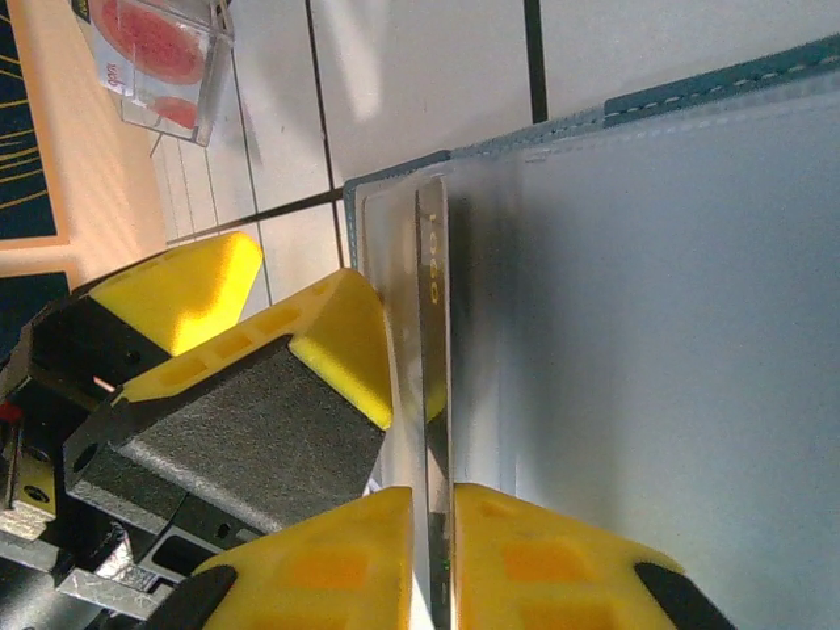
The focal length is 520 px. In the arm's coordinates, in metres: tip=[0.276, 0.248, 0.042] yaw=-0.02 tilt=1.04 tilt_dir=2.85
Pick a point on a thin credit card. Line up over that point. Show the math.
Thin credit card: at (433, 369)
Spot straight below the gripper: (537, 471)
Error right in the picture ≈ -0.006 m
Error up in the picture ≈ 0.024 m
Picture right, in the arm's axes = (cos(yaw), sin(yaw)) = (cos(-0.02), sin(-0.02)) = (1.000, -0.020)
Picture up, in the arm's axes = (-sin(yaw), cos(yaw)) = (0.020, 1.000)
Move = error right * picture right + error up * picture up = -0.006 * (1.000, -0.020) + 0.024 * (0.020, 1.000) = (-0.006, 0.024) m
New position = tip + move = (0.276, 0.248) + (-0.006, 0.024) = (0.270, 0.272) m
Distance to move = sqrt((-0.006)^2 + 0.024^2) = 0.025 m
Already lined up (within 0.02 m)? 0.025 >= 0.02, so no
